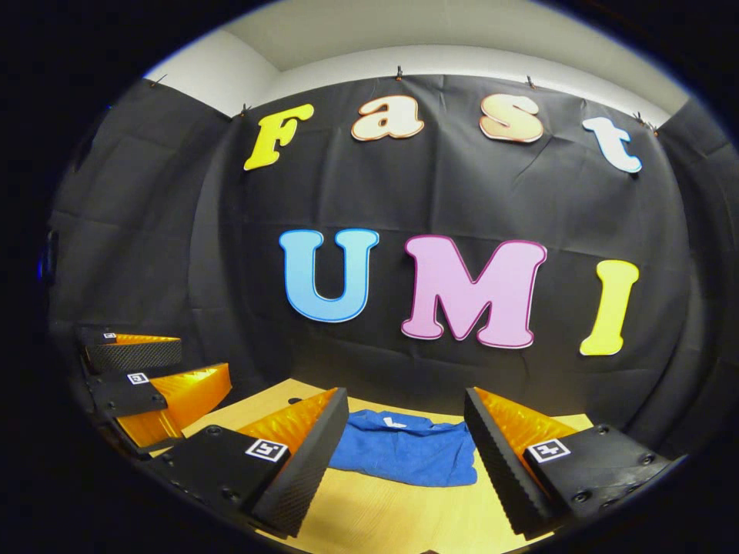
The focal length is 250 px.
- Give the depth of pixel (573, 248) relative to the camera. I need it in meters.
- 0.458m.
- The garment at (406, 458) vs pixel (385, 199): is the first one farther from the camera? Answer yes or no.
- No.
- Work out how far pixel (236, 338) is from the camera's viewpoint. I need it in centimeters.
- 85.7cm.
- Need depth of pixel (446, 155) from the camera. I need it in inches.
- 22.6in.
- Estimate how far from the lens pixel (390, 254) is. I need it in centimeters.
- 64.9cm.
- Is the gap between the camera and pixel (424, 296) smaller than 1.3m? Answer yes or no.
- Yes.
